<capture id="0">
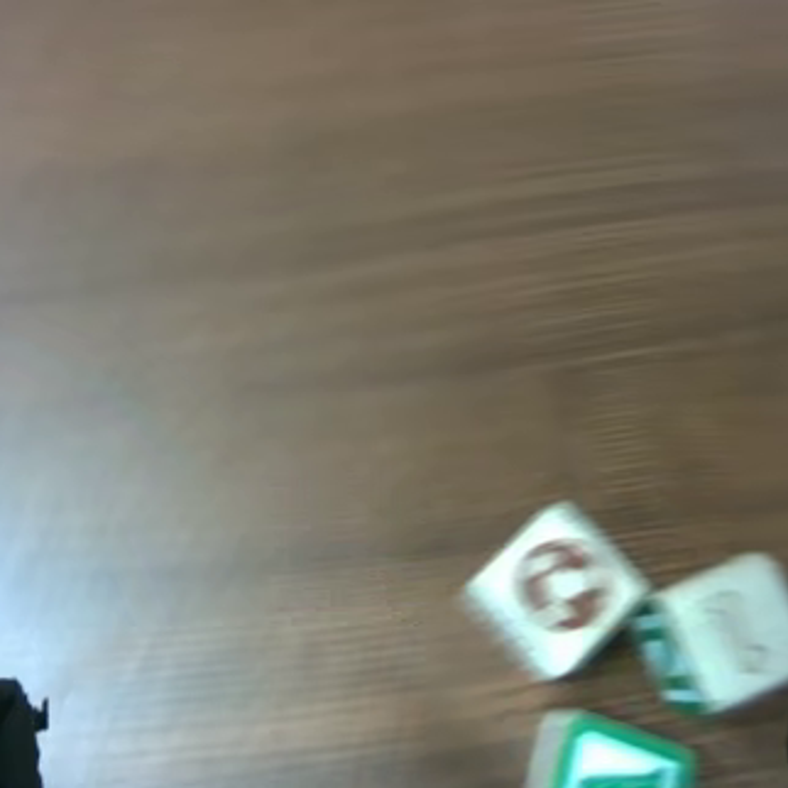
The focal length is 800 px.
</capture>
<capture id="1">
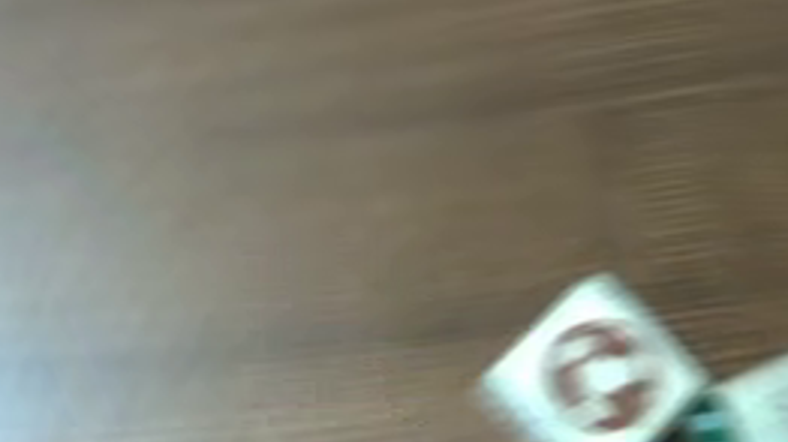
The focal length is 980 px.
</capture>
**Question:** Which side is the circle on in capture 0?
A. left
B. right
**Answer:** B.

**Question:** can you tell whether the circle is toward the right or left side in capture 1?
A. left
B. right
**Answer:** B.

